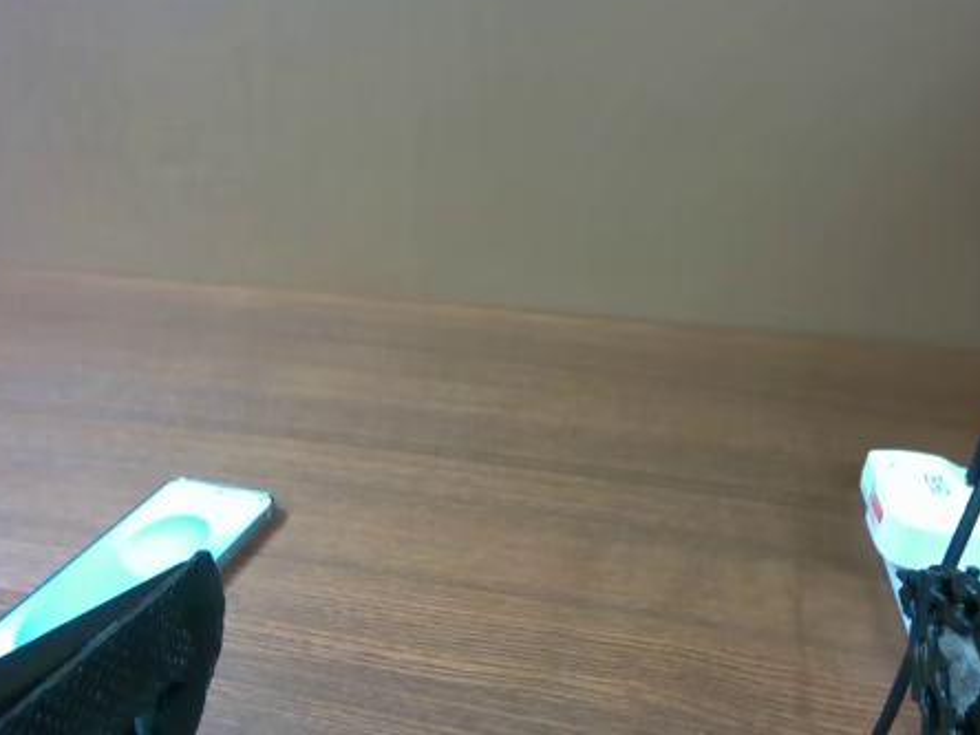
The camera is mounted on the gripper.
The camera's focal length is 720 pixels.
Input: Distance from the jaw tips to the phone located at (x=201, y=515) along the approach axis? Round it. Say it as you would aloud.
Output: Twenty-three centimetres
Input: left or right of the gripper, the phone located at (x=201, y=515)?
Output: Left
